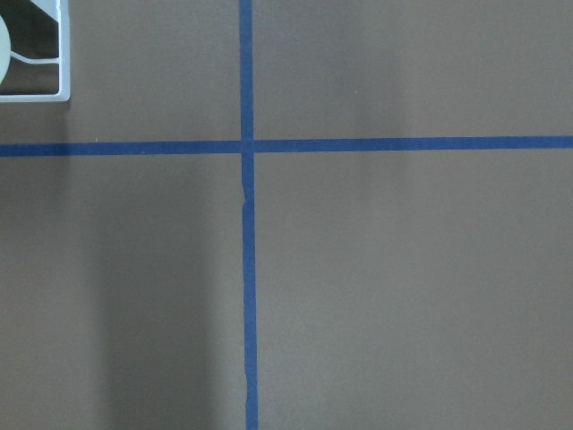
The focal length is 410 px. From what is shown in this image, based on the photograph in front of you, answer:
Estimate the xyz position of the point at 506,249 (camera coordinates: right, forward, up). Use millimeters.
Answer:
(176, 333, -29)

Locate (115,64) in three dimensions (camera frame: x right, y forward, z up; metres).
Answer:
(-0.133, 0.321, 0.115)

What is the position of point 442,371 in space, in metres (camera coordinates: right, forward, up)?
(0.126, 0.336, -0.128)

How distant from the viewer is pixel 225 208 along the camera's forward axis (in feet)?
1.070

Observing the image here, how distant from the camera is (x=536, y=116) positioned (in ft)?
1.084

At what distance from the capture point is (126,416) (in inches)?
12.99

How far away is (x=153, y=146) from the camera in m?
0.323

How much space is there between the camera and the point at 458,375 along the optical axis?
0.336 m

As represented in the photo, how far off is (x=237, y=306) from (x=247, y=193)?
0.091m

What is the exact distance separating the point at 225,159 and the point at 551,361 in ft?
1.024

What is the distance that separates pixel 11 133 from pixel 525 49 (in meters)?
0.410

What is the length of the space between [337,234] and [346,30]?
0.160 meters

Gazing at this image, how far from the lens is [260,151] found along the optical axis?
32.6 centimetres

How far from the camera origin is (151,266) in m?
0.326

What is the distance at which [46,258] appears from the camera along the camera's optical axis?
32.4cm

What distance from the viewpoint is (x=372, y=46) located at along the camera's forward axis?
12.82 inches

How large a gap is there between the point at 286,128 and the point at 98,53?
156 millimetres

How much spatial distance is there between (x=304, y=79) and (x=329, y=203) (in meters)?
0.100
